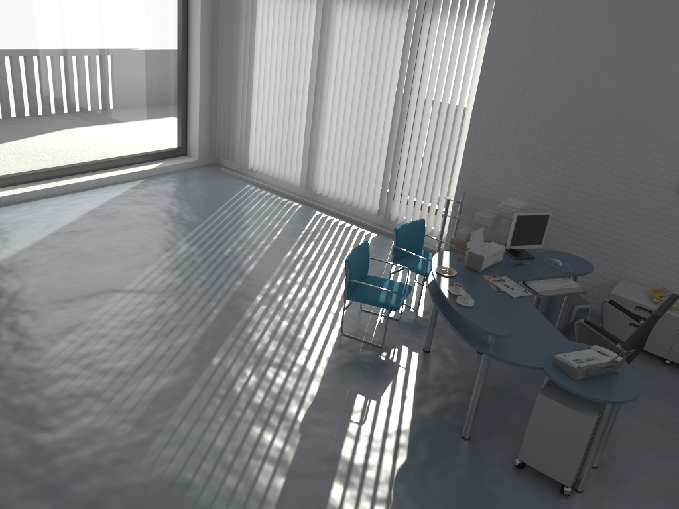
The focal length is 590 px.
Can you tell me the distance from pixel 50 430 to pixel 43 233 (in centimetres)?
316

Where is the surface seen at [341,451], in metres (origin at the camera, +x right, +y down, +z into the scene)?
(0.02, 1.29, 3.84)

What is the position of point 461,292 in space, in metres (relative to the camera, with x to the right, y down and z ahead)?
(0.85, 0.27, 4.10)

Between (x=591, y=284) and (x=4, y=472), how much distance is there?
5.27 meters

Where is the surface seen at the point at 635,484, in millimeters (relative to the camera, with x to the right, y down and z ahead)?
(1950, 1518, 3873)

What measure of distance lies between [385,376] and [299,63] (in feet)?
15.0

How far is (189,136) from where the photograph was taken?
8912 mm

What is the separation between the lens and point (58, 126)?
737cm

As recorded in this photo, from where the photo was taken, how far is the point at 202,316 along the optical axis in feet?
16.8

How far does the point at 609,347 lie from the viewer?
4.63 metres

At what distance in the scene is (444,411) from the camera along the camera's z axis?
433 cm

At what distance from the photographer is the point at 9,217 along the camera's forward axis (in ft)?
21.4

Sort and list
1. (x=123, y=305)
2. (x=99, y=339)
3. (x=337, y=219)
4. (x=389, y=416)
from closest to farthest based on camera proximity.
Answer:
1. (x=389, y=416)
2. (x=99, y=339)
3. (x=123, y=305)
4. (x=337, y=219)

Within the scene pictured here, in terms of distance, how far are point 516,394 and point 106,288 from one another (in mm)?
3687

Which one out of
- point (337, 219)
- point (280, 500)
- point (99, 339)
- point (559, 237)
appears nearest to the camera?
point (280, 500)

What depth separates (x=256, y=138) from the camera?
27.5ft

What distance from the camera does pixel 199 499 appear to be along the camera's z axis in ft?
11.0

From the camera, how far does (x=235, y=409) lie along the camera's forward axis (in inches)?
161

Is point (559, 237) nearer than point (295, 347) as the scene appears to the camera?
No

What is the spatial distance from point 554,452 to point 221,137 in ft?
21.9

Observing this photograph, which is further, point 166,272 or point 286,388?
point 166,272

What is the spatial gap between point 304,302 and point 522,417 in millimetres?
2201

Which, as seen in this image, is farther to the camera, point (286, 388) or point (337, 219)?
point (337, 219)
